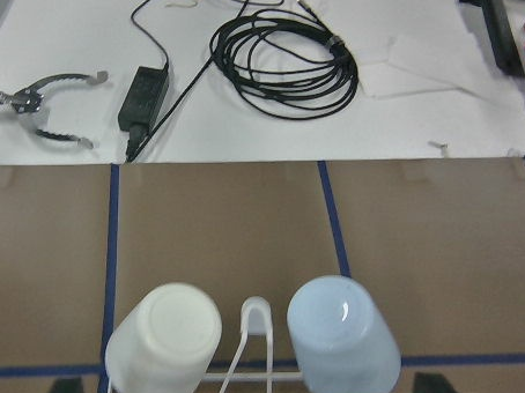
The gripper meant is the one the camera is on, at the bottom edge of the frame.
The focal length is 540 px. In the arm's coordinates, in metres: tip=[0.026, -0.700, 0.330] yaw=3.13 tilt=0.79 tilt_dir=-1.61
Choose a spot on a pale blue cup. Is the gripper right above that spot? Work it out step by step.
Pale blue cup: at (346, 349)
Going straight down, the gripper lands: below the picture
Error right in the picture: about 0.084 m
Error up in the picture: about 0.085 m
Picture right, in the arm's axes = (cos(yaw), sin(yaw)) = (cos(3.13), sin(3.13)) = (-1.000, 0.012)
Picture up, in the arm's axes = (-sin(yaw), cos(yaw)) = (-0.012, -1.000)
Move = error right * picture right + error up * picture up = 0.084 * (-1.000, 0.012) + 0.085 * (-0.012, -1.000) = (-0.085, -0.084) m
Target = tip + move = (0.026, -0.700) + (-0.085, -0.084) = (-0.059, -0.784) m
Distance to move = sqrt((-0.085)^2 + (-0.084)^2) = 0.120 m
Lined up (within 0.02 m)? 0.120 >= 0.02, so no
